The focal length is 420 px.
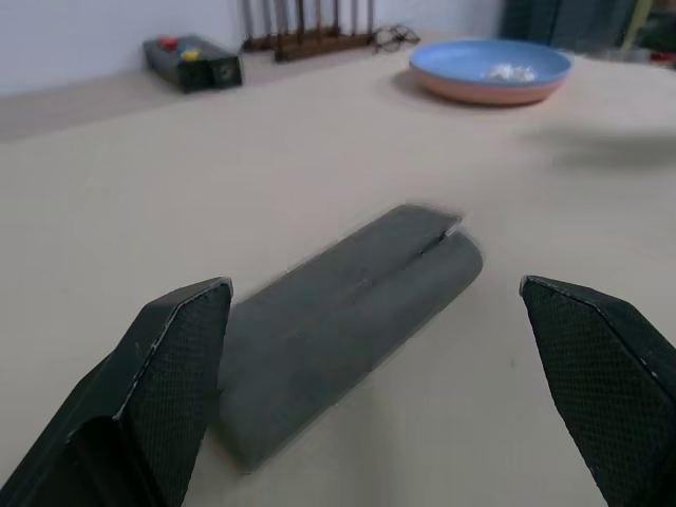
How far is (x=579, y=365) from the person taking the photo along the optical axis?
7.8cm

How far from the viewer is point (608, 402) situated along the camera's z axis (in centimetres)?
6.9

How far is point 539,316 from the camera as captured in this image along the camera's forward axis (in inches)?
3.69

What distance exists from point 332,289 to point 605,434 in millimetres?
115

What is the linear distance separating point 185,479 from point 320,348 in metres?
0.09

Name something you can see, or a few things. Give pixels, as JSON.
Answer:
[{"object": "salmon pink plate", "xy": [475, 93]}]

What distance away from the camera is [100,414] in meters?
0.06

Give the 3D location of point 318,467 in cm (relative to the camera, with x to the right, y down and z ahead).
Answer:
(-0.7, 7.4, 14.6)

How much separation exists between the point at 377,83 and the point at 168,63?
27.1 centimetres

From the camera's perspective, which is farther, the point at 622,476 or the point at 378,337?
the point at 378,337

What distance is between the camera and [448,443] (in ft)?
0.49

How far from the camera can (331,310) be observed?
165 mm

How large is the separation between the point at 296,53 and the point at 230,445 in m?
0.64

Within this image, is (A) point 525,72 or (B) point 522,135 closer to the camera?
(B) point 522,135

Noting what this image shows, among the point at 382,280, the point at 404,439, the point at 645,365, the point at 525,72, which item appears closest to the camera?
the point at 645,365

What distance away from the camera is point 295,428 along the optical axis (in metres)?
0.14

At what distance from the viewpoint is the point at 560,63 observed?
508 mm

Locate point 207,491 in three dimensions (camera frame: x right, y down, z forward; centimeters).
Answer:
(-4.4, 7.9, 13.9)
